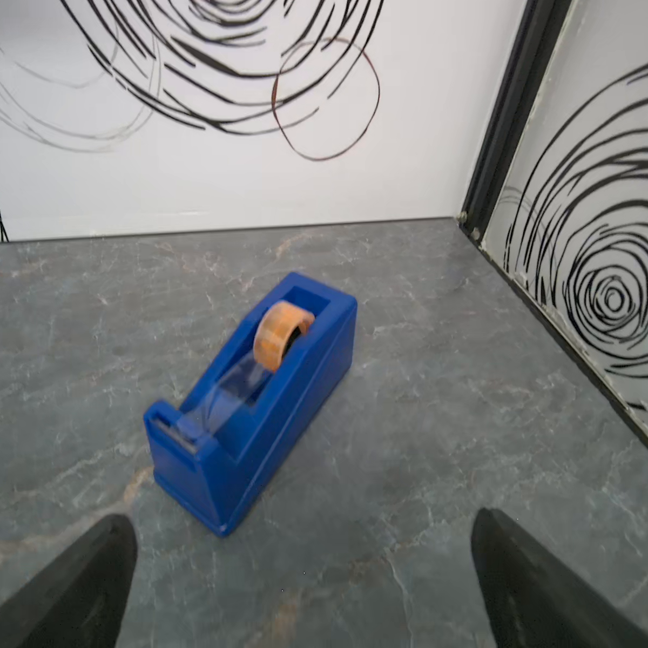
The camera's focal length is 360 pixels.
To be in line with the blue tape dispenser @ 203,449, the fingertips should slide 4.8 centimeters left.
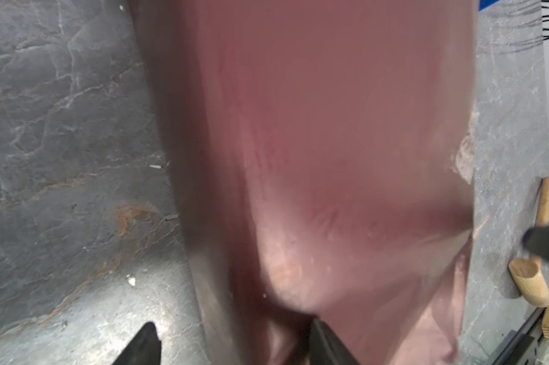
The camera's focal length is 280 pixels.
To be in line with the wrapping paper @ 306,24, the fingertips should slide 2.1 centimeters right.
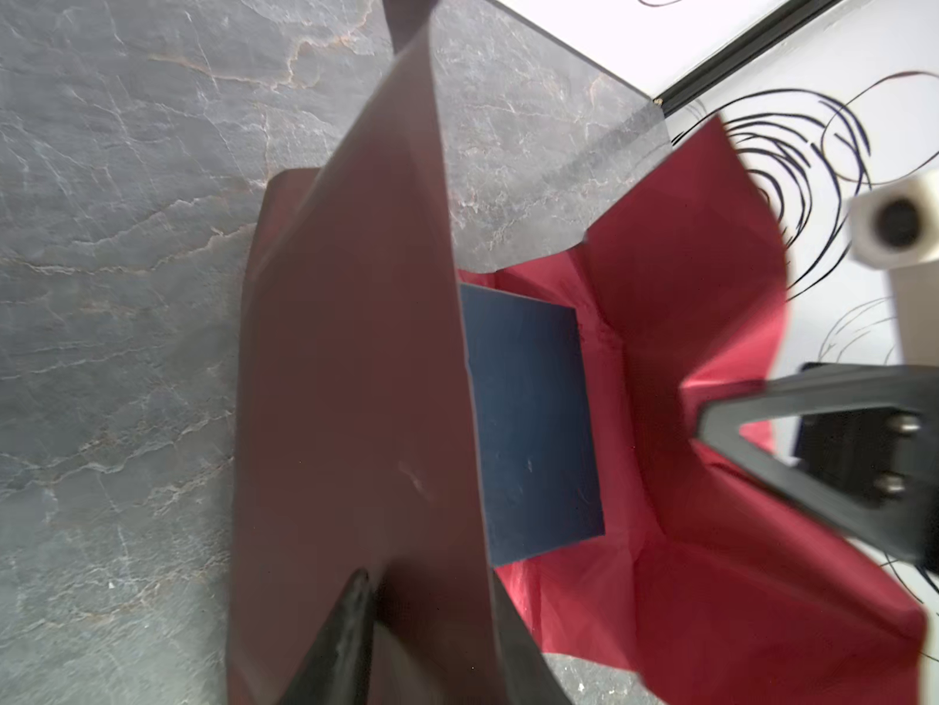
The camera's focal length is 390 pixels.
To be in line with the wrapping paper @ 822,620, the fingertips should slide 16.9 centimeters right.
